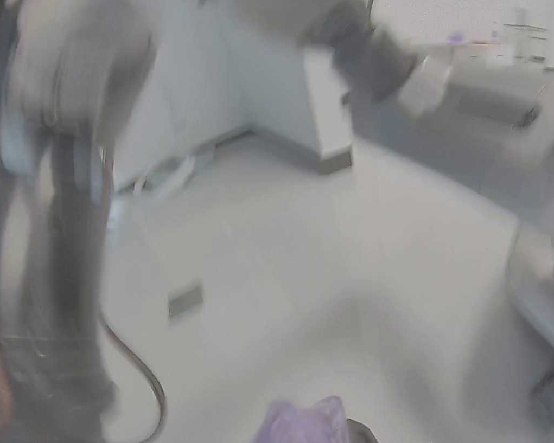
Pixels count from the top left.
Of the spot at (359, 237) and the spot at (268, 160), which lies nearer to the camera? the spot at (359, 237)
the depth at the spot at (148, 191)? 165cm
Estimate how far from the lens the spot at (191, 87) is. 188cm
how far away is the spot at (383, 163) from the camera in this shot 112cm
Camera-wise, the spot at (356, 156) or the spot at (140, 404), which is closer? the spot at (140, 404)
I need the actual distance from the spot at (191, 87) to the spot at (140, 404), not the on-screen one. 190cm
